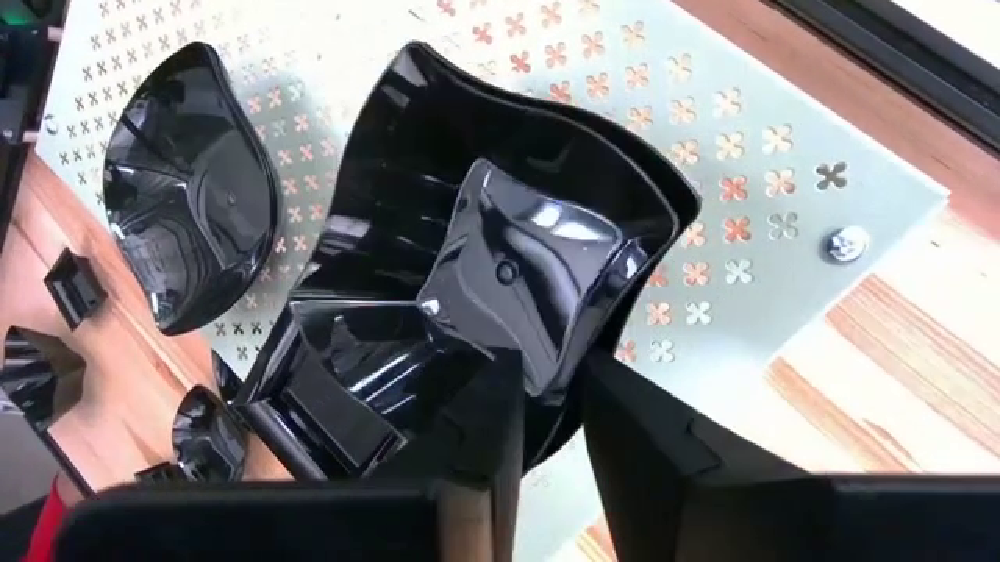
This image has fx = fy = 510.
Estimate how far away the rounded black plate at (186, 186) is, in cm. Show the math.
Actual size ≈ 8.4 cm
Edges: (139, 88), (240, 298)
Size in the image = √((240 - 139)² + (298 - 88)²) = 233 px
Distance = focal length · actual size / size in the image = 510 · 8.4 / 233 = 18.4 cm
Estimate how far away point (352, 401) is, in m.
0.183
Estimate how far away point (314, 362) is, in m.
0.186
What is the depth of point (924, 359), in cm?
23.5
